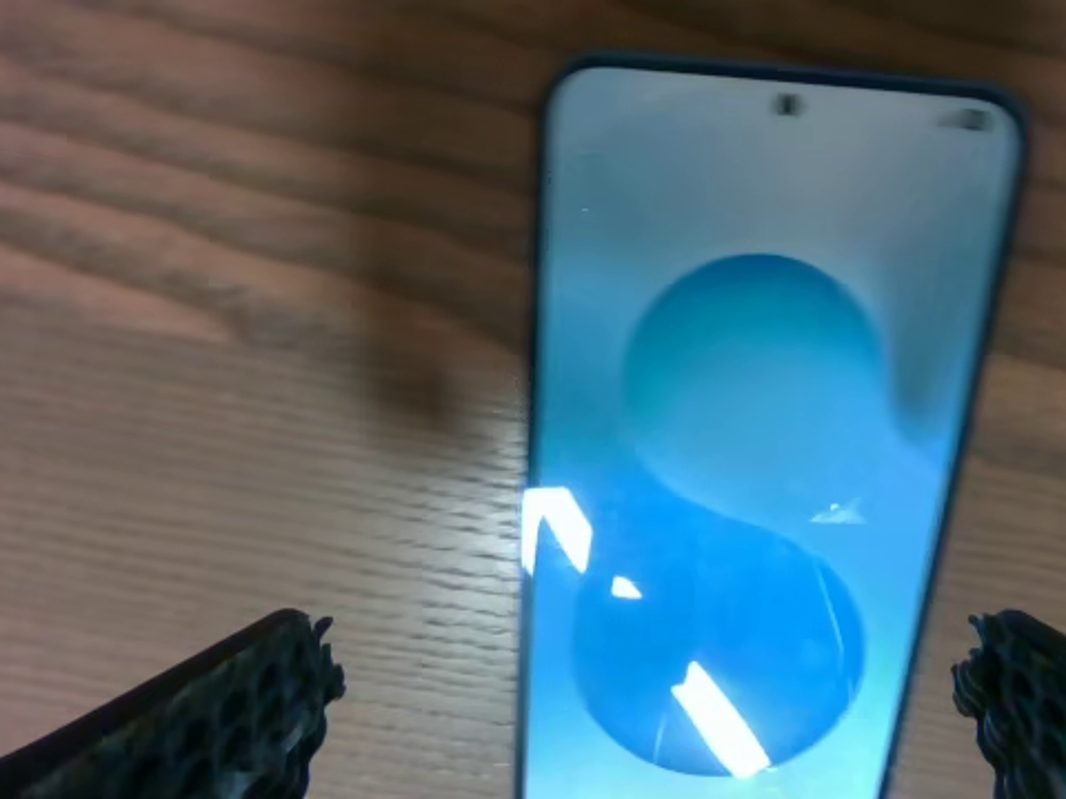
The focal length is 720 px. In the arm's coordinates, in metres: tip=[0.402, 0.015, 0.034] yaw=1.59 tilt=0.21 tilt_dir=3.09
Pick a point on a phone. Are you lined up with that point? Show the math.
Phone: at (780, 200)
Where the gripper would land: (632, 543)
Error right in the picture ≈ 0.022 m
Error up in the picture ≈ 0.059 m
Picture right, in the arm's axes = (cos(yaw), sin(yaw)) = (cos(1.59), sin(1.59)) = (-0.019, 1.000)
Picture up, in the arm's axes = (-sin(yaw), cos(yaw)) = (-1.000, -0.019)
Move = error right × picture right + error up × picture up = 0.022 × (-0.019, 1.000) + 0.059 × (-1.000, -0.019) = (-0.059, 0.021) m
Target = tip + move = (0.402, 0.015) + (-0.059, 0.021) = (0.343, 0.036) m
Distance to move = √((-0.059)² + 0.021²) = 0.063 m
Lined up (within 0.02 m)? 0.063 ≥ 0.02, so no
